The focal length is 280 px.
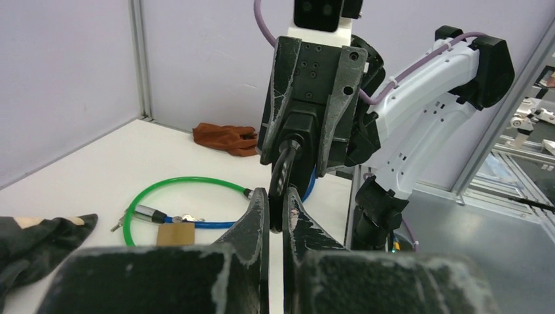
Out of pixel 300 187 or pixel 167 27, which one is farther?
pixel 167 27

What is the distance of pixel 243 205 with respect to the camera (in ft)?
2.117

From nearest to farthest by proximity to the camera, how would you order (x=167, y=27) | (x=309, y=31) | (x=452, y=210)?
(x=309, y=31)
(x=452, y=210)
(x=167, y=27)

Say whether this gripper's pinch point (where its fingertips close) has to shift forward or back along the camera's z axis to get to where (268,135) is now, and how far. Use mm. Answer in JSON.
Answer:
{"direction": "forward", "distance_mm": 37}

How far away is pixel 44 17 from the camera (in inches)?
23.46

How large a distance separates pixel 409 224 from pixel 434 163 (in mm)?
228

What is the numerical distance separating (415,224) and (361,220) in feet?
0.620

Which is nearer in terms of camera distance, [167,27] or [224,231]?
[224,231]

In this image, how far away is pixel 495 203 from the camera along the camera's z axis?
804mm

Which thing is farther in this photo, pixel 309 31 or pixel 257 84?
pixel 257 84

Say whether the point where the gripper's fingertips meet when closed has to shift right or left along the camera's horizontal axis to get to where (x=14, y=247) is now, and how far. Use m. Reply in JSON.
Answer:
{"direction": "left", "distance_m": 0.367}

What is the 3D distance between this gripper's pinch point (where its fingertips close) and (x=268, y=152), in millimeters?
41

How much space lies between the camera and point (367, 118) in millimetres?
361

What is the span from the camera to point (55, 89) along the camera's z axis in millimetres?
659

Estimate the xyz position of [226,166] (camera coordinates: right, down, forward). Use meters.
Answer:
(-0.150, 0.023, 0.760)

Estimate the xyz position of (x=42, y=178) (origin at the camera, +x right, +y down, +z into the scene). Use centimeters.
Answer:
(-53.1, 4.5, 61.9)

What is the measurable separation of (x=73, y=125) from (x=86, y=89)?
0.102 metres

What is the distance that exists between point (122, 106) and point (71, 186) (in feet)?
1.144

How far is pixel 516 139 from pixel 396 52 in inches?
32.50

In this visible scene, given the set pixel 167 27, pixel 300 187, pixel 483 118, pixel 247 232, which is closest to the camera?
pixel 247 232

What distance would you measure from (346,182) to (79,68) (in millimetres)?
752

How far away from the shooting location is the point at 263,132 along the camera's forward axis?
24.6 centimetres

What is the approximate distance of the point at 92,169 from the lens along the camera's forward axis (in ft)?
2.207

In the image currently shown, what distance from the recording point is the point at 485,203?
0.797m

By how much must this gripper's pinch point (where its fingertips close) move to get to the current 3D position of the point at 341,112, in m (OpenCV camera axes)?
(0.045, -0.052, 0.055)

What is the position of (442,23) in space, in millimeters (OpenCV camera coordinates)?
(361, -304, 631)

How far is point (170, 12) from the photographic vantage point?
79.8 cm
